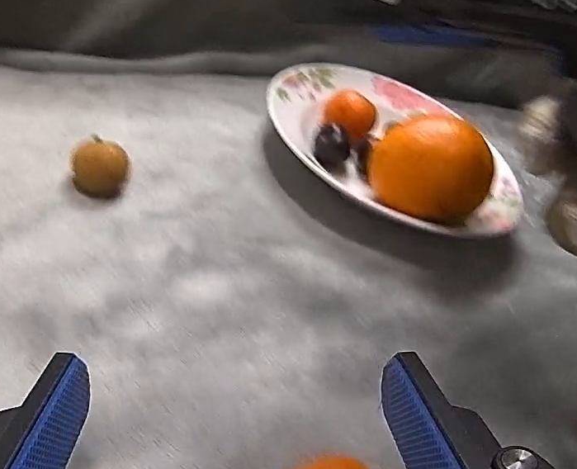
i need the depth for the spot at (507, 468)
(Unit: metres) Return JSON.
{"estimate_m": 0.076}
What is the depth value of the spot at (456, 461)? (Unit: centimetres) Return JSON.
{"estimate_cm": 8.2}
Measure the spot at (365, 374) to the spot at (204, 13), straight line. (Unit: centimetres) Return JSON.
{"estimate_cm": 27.4}
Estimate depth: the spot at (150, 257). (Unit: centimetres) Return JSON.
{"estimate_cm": 21.7}
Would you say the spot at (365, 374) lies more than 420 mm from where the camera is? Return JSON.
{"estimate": false}
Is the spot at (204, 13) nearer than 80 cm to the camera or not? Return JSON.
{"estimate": true}
